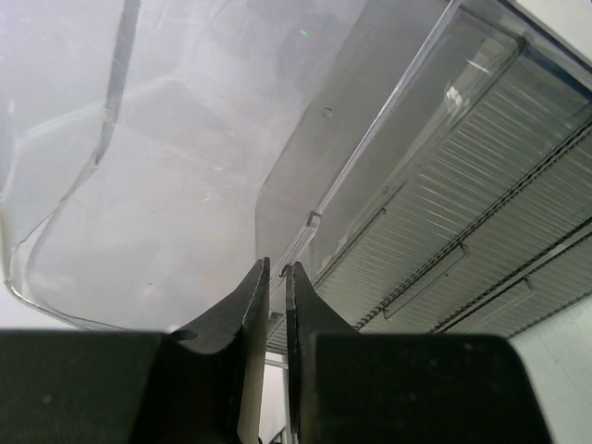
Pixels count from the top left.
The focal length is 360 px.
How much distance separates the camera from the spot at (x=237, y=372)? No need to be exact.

75 mm, roughly.

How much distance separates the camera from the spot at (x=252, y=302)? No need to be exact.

99 mm, roughly.

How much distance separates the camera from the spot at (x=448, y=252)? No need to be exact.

200 mm, roughly.

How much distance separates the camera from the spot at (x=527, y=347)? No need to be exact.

247 mm, roughly.

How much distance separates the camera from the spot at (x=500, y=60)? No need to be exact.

207 mm, roughly.

